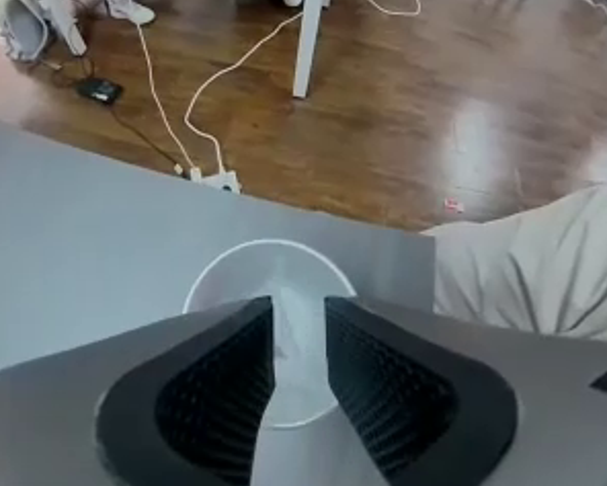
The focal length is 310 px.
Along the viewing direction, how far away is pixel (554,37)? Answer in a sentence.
Pixel (554,37) lies at roughly 151.4 cm from the camera.
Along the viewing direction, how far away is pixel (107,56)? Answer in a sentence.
Pixel (107,56) lies at roughly 102.8 cm from the camera.
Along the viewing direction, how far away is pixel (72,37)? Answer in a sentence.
Pixel (72,37) lies at roughly 91.3 cm from the camera.
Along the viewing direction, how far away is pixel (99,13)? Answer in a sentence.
Pixel (99,13) lies at roughly 108.0 cm from the camera.
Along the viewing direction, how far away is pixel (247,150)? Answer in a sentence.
Pixel (247,150) lies at roughly 100.6 cm from the camera.
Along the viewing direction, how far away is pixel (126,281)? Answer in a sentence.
Pixel (126,281) lies at roughly 19.3 cm from the camera.
